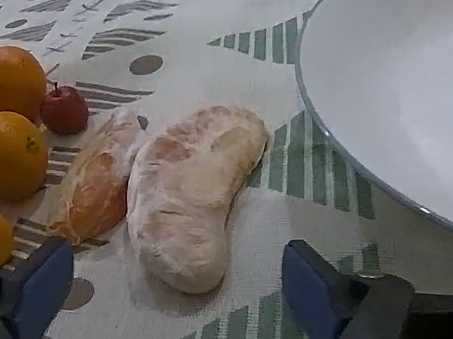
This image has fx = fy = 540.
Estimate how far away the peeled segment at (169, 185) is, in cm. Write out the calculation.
Real span ≈ 4.0 cm
Edges: (131, 174), (231, 205)
Span in pixels = √((231 - 131)² + (205 - 174)²) = 105 px
Depth = focal length × real span / span in pixels = 540 × 4.0 / 105 = 20.6 cm
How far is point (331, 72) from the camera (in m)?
0.20
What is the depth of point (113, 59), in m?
0.30
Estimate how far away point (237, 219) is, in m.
0.20
